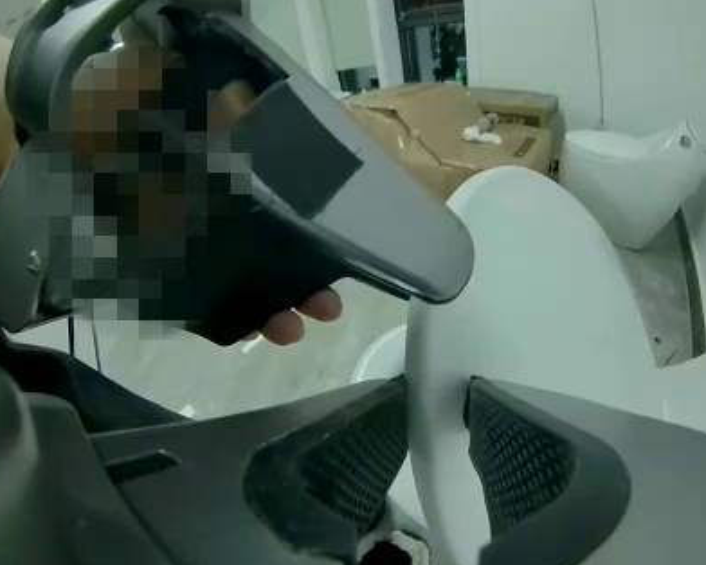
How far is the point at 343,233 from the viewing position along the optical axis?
0.066 metres

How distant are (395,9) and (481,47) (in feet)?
3.474

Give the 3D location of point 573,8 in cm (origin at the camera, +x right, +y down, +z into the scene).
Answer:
(106.0, -150.1, 69.6)

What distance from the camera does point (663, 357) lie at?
0.514 metres

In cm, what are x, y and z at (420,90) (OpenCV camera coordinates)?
(24.4, -82.3, 97.9)

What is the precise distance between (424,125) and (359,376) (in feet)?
2.903

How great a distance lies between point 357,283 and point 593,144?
1223 millimetres

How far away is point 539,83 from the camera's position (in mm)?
1133

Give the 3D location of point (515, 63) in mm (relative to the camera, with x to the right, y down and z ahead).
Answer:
(925, -1377, 1160)

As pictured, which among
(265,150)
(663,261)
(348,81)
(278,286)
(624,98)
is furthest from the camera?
(348,81)

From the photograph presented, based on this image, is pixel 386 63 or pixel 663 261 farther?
pixel 386 63

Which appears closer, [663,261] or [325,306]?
[325,306]

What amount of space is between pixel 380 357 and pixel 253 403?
2.370 ft

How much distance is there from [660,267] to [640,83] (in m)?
1.052

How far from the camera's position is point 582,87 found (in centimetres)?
94.9

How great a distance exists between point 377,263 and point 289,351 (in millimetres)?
1086

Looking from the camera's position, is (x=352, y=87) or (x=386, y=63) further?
(x=352, y=87)

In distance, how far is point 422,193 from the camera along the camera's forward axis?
0.224 ft

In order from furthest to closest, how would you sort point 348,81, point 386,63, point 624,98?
point 348,81
point 386,63
point 624,98

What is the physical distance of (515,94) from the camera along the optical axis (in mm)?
1146

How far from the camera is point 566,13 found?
745 millimetres

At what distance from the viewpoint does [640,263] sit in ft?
2.489

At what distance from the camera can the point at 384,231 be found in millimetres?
68
